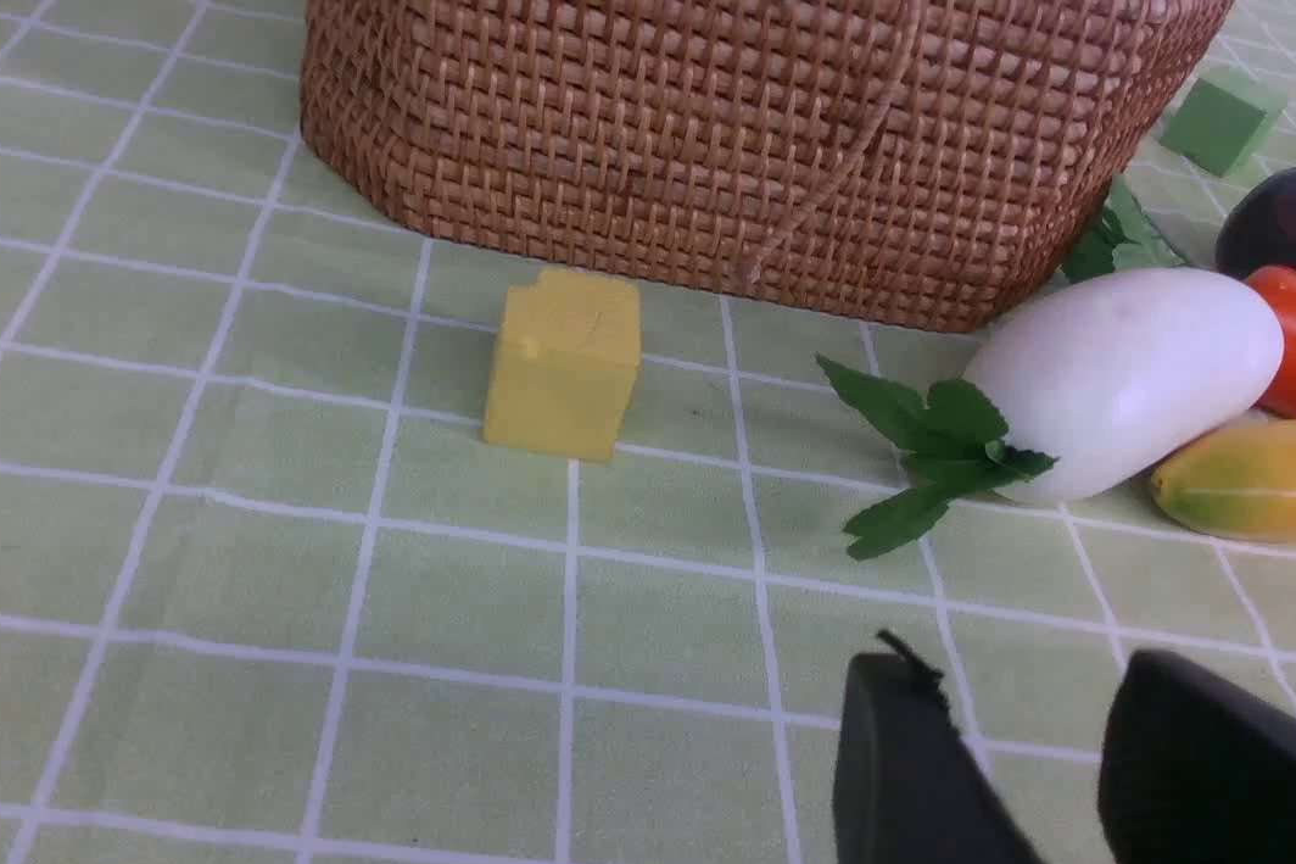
width of the yellow block in scene: 3.4 centimetres
the yellow block camera depth: 26.0 centimetres
